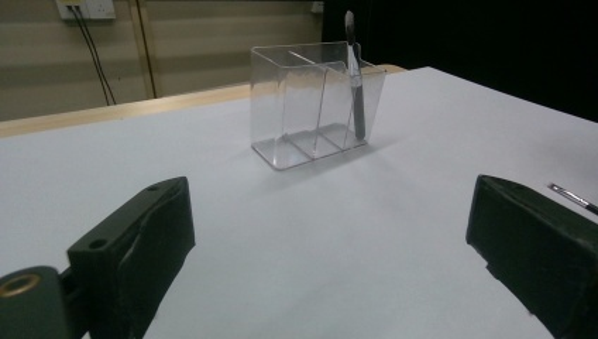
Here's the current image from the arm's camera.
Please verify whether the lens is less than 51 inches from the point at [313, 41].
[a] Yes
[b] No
b
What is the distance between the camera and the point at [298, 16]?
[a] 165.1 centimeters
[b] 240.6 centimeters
a
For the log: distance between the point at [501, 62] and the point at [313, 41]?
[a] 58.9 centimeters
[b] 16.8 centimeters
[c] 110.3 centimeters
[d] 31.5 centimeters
c
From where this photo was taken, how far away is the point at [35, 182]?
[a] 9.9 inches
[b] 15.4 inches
a
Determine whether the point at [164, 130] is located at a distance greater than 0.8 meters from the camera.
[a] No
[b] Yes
a
